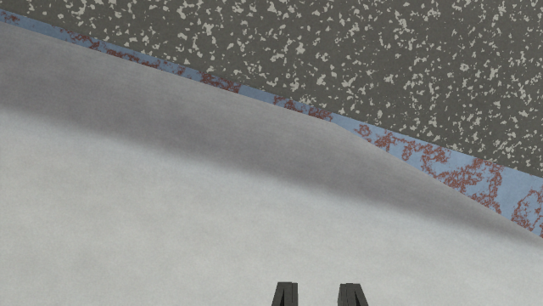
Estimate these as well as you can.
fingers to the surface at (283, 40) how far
It's 0.298 m.

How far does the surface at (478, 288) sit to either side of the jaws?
About 0.135 m to the right, I think.

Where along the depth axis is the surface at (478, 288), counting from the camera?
Close to 0.365 m.

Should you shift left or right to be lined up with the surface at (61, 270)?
Left, judging by the image.

